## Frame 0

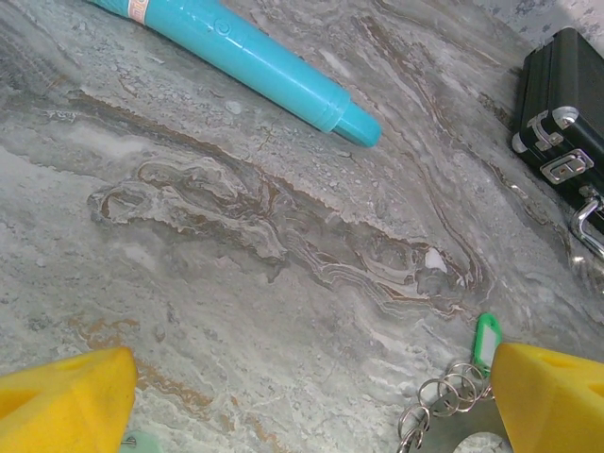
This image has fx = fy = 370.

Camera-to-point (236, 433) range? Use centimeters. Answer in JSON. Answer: {"estimate_cm": 17.0}
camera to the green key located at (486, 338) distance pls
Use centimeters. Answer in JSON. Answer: {"estimate_cm": 26.7}
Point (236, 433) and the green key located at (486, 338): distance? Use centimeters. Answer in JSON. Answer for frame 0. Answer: {"estimate_cm": 19.1}
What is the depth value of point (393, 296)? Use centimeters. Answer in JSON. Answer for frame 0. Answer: {"estimate_cm": 24.4}
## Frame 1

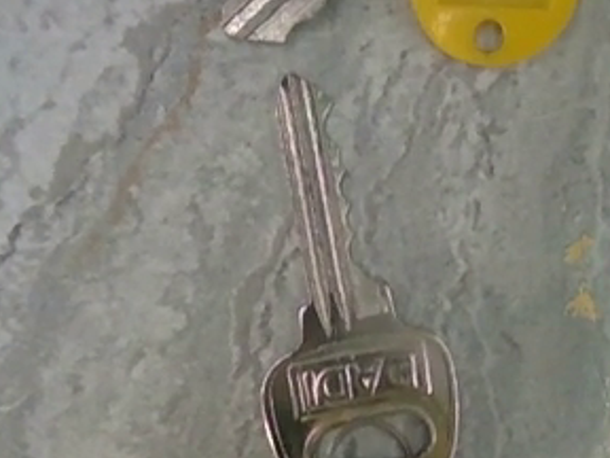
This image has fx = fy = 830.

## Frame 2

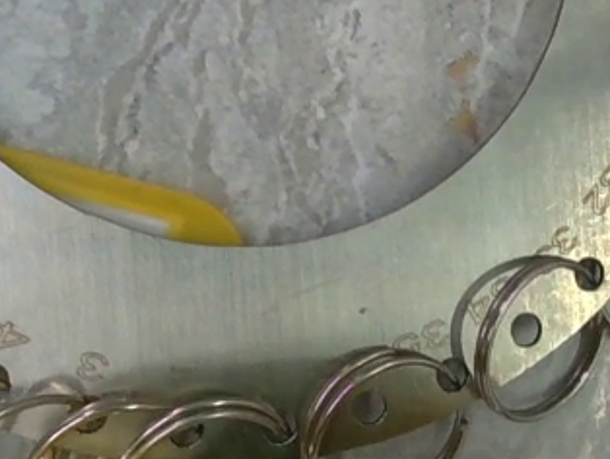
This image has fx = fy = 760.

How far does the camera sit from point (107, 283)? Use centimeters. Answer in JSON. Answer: {"estimate_cm": 9.5}
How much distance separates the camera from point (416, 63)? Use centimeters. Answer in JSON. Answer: {"estimate_cm": 10.0}
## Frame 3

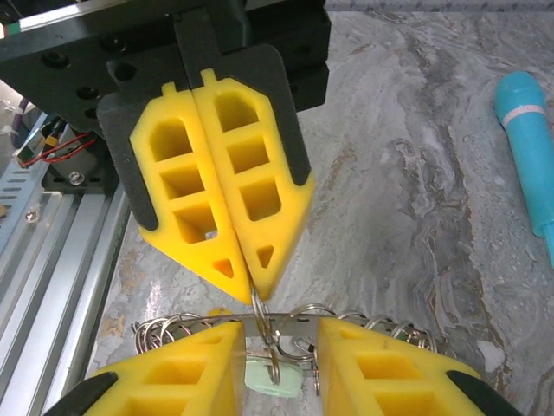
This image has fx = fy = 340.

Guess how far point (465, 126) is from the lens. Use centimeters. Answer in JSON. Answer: {"estimate_cm": 38.7}
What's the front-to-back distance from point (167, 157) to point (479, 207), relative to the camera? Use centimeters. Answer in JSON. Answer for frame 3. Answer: {"estimate_cm": 22.2}
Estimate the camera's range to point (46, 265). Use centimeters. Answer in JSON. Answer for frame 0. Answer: {"estimate_cm": 15.9}
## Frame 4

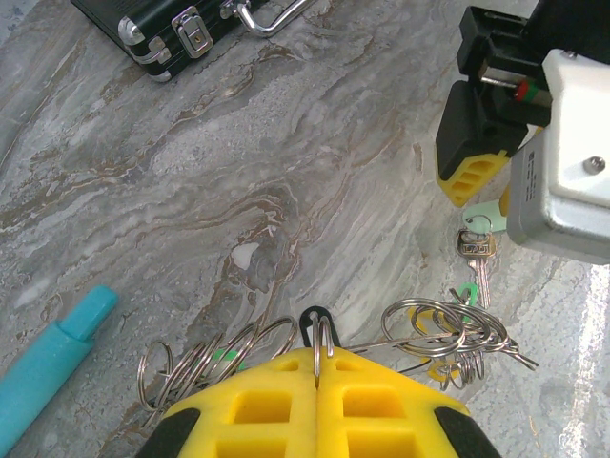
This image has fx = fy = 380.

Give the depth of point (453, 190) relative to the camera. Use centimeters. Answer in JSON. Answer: {"estimate_cm": 21.7}
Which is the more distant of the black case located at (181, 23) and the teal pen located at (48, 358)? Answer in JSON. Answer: {"estimate": "black case"}
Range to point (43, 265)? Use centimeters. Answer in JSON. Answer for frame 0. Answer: {"estimate_cm": 15.9}
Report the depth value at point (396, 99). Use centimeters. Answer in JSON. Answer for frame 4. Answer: {"estimate_cm": 30.3}
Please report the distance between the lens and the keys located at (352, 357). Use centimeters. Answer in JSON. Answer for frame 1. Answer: {"estimate_cm": 10.5}
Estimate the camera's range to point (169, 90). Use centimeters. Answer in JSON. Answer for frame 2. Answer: {"estimate_cm": 9.7}
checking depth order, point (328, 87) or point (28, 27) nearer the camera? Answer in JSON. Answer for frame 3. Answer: {"estimate": "point (28, 27)"}
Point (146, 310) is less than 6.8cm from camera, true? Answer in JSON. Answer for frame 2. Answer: {"estimate": false}
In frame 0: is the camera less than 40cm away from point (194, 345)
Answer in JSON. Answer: {"estimate": true}
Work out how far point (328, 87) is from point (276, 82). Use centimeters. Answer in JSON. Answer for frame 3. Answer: {"estimate_cm": 35.8}
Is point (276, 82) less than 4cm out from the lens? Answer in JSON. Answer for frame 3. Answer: {"estimate": false}
